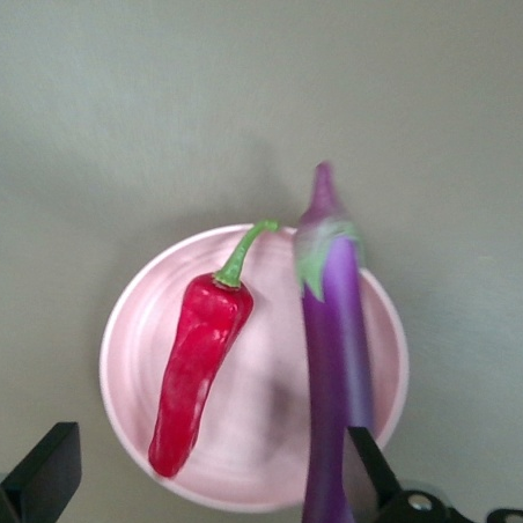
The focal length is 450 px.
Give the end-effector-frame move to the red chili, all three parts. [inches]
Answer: left: 0.6, then up: 0.1, then forward: 4.2
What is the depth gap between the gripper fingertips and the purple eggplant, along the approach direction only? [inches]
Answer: 3.5
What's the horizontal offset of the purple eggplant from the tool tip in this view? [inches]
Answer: right: 2.5
